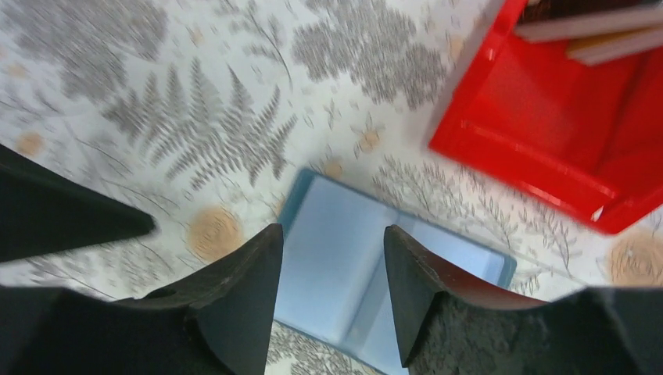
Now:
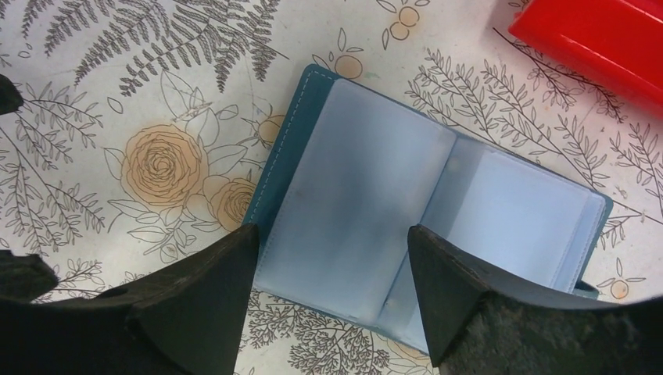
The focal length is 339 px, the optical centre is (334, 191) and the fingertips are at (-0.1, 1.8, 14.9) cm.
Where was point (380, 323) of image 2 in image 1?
[346, 345]
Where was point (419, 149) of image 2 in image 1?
[371, 222]
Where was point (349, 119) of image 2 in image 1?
[326, 202]
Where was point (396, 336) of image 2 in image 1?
[358, 355]
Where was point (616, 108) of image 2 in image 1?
[520, 192]
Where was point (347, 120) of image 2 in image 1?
[325, 203]
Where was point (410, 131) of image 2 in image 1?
[365, 210]
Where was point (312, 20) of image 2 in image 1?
[310, 142]
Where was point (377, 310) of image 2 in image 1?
[344, 334]
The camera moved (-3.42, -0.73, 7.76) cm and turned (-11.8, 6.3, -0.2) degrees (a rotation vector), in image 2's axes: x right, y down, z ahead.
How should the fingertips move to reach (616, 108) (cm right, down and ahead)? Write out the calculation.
Match in image 1: (520, 192)
Lens distortion: small
Corrected for the turn = (520, 192) rotated by (11.8, -6.3, 0.2) degrees = (477, 124)
Shift in x = 477 - 616 = -139 px
Pixels from centre = 477 - 334 = 143 px
Depth = (focal length × move right - pixels from centre × move ahead) / shift = (339 × (-3.42) - 143 × 7.76) / (-139) = (-1159.38 - 1109.68) / (-139) = -2269.06 / (-139) = 16.3 cm
Right of the camera ≈ 13.7 cm
Down from the camera ≈ -4.1 cm
From the fingertips = (right, down, depth) - fingertips = (13.7, -4.1, 16.3) - (-0.1, 1.8, 14.9) = (13.8, -5.9, 1.4) cm
Would the fingertips close on that exact spot? no
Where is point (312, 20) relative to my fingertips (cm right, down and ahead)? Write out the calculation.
Match in image 1: (310, 142)
Lens distortion: small
Corrected for the turn = (310, 142) rotated by (11.8, -6.3, 0.2) degrees = (270, 66)
Shift in y = 66 - 20 = 46 px
Pixels from centre = 66 - 191 = -125 px
Depth = (focal length × move down - pixels from centre × move ahead) / shift = (339 × (-0.73) - (-125) × 7.76) / 46 = (-247.47 - (-970)) / 46 = 722.53 / 46 = 15.7 cm
Right of the camera = (x - centre x) × depth / focal length = (312 - 334) × 15.7 / 339 = -1.0 cm
Down from the camera = (y - centre y) × depth / focal length = (20 - 191) × 15.7 / 339 = -7.9 cm
From the fingertips = (right, down, depth) - fingertips = (-1.0, -7.9, 15.7) - (-0.1, 1.8, 14.9) = (-0.9, -9.7, 0.8) cm
Would the fingertips close on that exact spot? no
